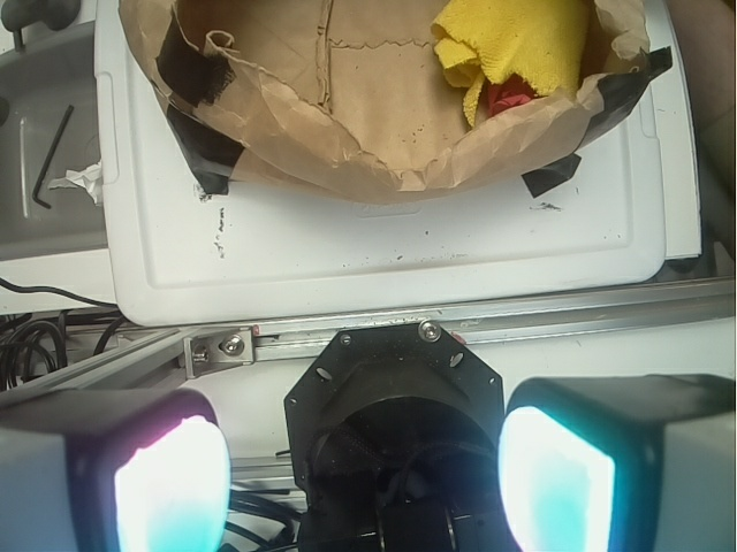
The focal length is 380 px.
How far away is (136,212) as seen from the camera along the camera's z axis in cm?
25.5

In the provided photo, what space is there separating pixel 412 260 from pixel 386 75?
12.8 centimetres

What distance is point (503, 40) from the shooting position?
20.7cm

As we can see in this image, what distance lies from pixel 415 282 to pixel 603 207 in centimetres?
13.9

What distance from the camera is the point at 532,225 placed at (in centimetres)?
25.1

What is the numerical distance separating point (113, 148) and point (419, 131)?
21.3 cm

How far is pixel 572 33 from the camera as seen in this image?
0.19 m

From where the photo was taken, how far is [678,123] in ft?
0.80

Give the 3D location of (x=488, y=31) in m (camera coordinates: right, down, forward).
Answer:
(0.080, -0.143, 0.208)

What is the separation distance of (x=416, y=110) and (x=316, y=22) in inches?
3.65

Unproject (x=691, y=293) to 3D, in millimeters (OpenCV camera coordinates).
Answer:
(239, 9, 246)

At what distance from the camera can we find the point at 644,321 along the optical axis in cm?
24.9

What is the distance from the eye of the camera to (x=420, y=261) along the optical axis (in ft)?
0.83

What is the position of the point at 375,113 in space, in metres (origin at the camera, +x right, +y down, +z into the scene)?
(0.018, -0.114, 0.255)

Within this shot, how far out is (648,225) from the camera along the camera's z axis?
0.809 ft

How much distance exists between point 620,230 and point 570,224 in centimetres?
3.6

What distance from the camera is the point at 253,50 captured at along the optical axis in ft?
0.82

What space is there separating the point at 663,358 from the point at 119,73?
433mm
